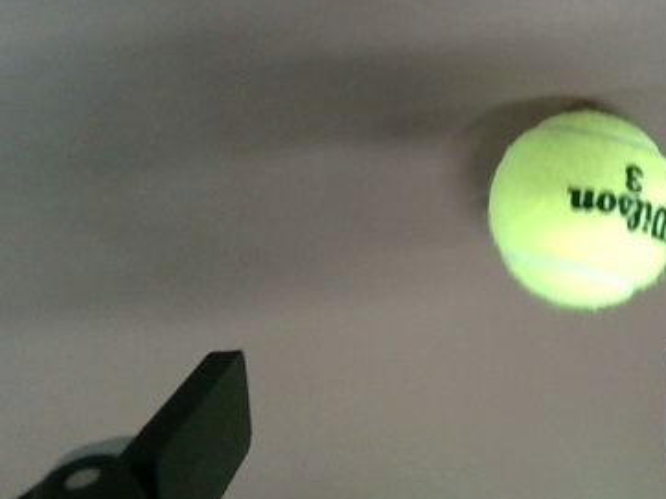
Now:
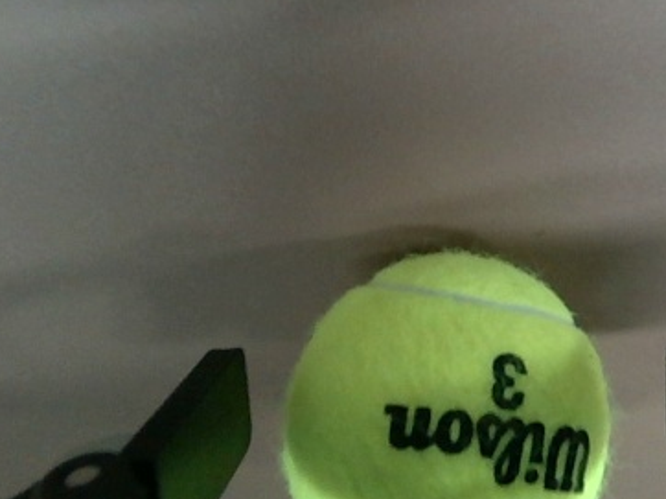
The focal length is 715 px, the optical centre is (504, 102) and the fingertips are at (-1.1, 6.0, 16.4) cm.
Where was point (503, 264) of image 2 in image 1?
[621, 119]
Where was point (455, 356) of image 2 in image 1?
[605, 164]
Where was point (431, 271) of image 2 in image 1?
[582, 120]
